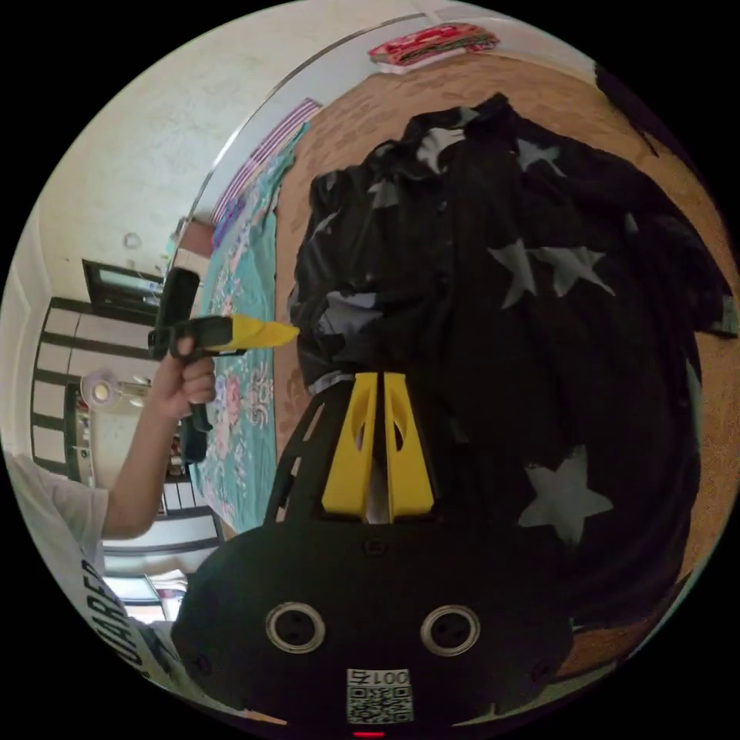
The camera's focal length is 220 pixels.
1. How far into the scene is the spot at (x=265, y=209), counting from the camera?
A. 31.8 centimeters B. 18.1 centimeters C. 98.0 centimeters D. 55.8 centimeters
D. 55.8 centimeters
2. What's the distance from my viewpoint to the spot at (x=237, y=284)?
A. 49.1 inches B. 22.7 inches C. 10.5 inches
B. 22.7 inches
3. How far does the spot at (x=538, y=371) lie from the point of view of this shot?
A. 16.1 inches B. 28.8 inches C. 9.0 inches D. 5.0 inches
D. 5.0 inches
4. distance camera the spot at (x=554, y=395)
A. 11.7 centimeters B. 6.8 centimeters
A. 11.7 centimeters
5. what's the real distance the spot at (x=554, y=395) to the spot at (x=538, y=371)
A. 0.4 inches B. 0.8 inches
B. 0.8 inches
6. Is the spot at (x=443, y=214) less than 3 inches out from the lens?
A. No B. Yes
A. No
